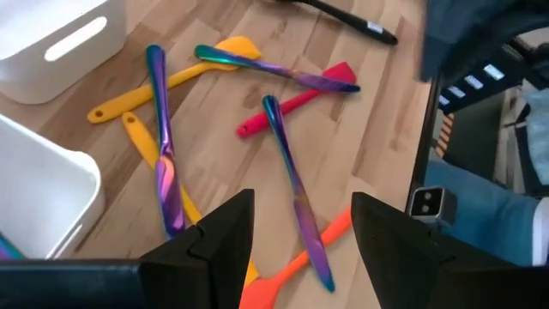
* **jaw tips to the yellow spatula at (171,81) forward along the tool axis (centimetres):** 21.1
* **side offset from the fingertips to the yellow spatula at (171,81) (centimetres; count left as positive):** +12.4
* **lens-to-red spatula at (295,108) distance (centimetres):** 35.5
* **up/down move to align with the yellow spatula at (171,81) (tool frame) (centimetres; positive means down):** -3.0
